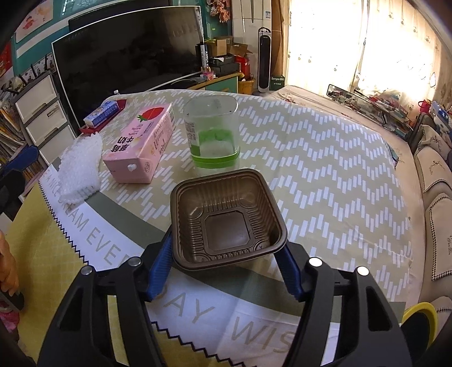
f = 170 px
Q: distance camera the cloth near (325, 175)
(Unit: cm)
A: 17.0 cm
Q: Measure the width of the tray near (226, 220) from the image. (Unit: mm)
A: 68 mm
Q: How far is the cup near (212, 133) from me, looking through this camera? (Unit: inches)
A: 5.4 in
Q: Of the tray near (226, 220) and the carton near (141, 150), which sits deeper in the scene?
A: the carton
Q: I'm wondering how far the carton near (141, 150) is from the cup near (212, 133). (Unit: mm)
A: 75 mm
